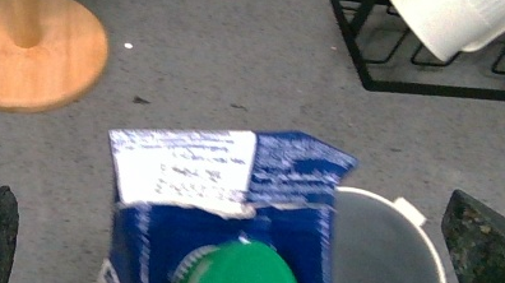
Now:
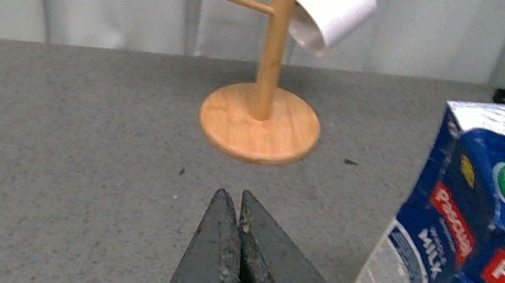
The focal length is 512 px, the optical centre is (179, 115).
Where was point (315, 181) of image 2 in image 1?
[90, 132]
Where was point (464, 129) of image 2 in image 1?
[125, 201]
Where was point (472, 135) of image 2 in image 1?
[134, 216]
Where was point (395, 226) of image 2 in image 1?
[109, 267]
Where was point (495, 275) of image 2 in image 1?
out of view
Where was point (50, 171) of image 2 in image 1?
out of view
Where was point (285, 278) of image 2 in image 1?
on the gripper
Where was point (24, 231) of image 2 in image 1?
out of view
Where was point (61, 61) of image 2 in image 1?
out of view
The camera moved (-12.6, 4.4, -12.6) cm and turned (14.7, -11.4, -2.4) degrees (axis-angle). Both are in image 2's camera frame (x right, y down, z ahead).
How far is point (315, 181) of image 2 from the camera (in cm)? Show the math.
Same point in image 1: (90, 132)
Lens distortion: small
Without the rotation = (90, 132) rotated by (-14.7, 11.4, 2.4) degrees = (188, 265)
Disparity in x = 188 − 315 = -127 px
Pixels from centre = 188 − 179 = 9 px
Depth = (focal length × move right − pixels from centre × move ahead) ÷ disparity = (512 × (-12.6) − 9 × (-12.6)) ÷ (-127) = (-6451.2 − (-113.4)) ÷ (-127) = -6337.8 ÷ (-127) = 49.9 cm
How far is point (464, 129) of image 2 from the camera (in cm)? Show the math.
Same point in image 1: (125, 201)
Lens distortion: small
Without the rotation = (125, 201) rotated by (-14.7, 11.4, 2.4) degrees = (221, 345)
Disparity in x = 221 − 464 = -243 px
Pixels from centre = 221 − 179 = 42 px
Depth = (focal length × move right − pixels from centre × move ahead) ÷ disparity = (512 × (-12.6) − 42 × (-12.6)) ÷ (-243) = (-6451.2 − (-529.2)) ÷ (-243) = -5922 ÷ (-243) = 24.4 cm
